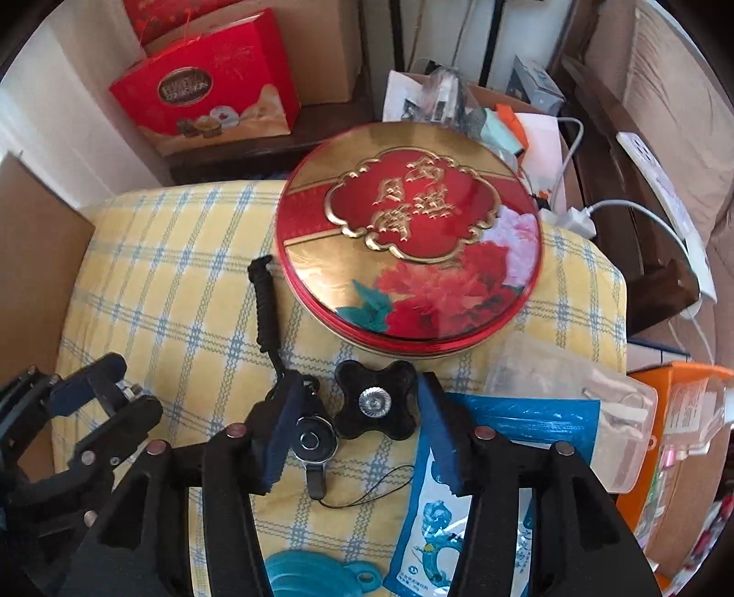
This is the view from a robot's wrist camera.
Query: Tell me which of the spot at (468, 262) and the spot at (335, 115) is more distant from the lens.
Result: the spot at (335, 115)
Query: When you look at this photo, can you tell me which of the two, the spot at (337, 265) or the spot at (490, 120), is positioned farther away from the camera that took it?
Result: the spot at (490, 120)
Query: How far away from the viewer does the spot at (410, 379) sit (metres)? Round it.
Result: 0.12 metres
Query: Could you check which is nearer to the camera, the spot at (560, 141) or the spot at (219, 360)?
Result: the spot at (219, 360)
